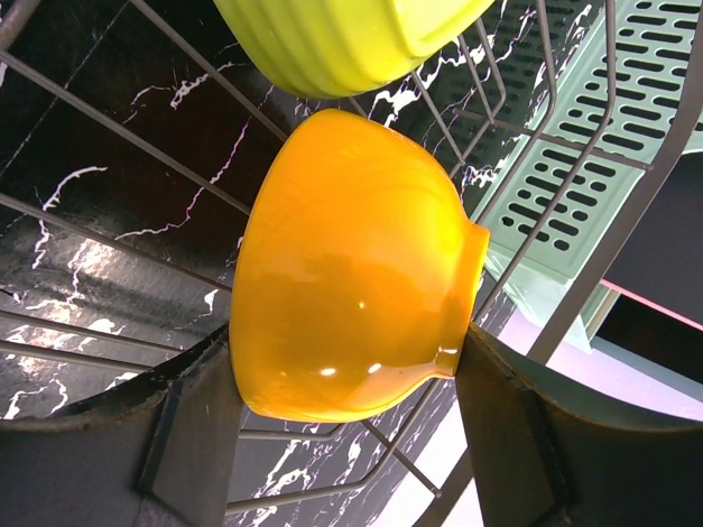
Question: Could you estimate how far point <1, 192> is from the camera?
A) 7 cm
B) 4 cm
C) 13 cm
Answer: C

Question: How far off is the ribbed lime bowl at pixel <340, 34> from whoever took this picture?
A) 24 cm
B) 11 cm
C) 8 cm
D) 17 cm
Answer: B

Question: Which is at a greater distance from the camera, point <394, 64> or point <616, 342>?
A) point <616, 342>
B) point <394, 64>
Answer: A

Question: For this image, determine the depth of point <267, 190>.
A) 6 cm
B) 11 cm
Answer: B

